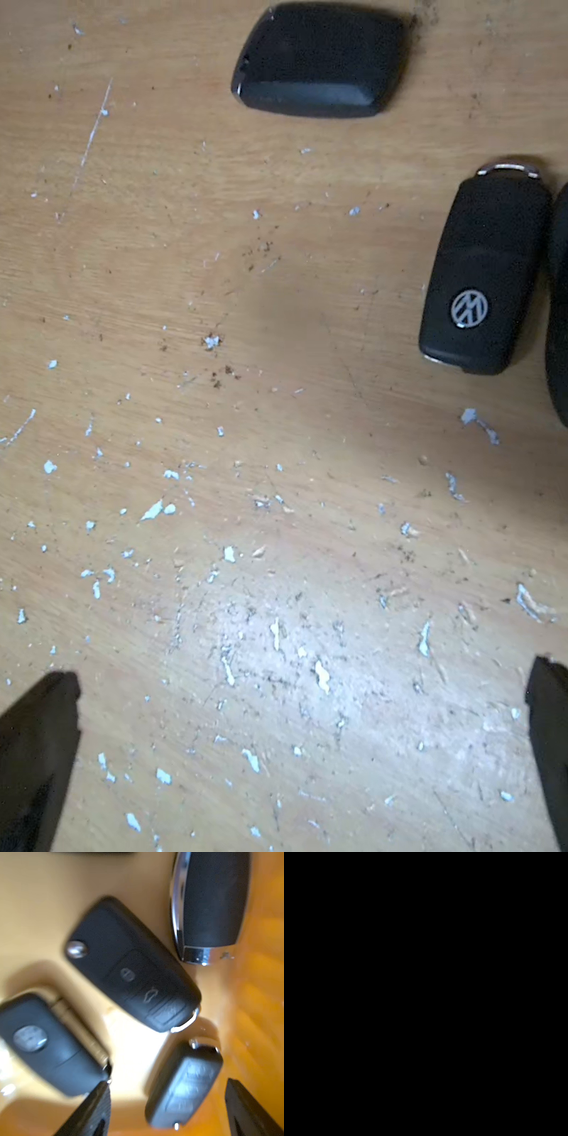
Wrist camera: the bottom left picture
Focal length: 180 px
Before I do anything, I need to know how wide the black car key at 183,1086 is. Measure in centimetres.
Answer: 3.6 centimeters.
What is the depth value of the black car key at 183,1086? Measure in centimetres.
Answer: 11.9 centimeters.
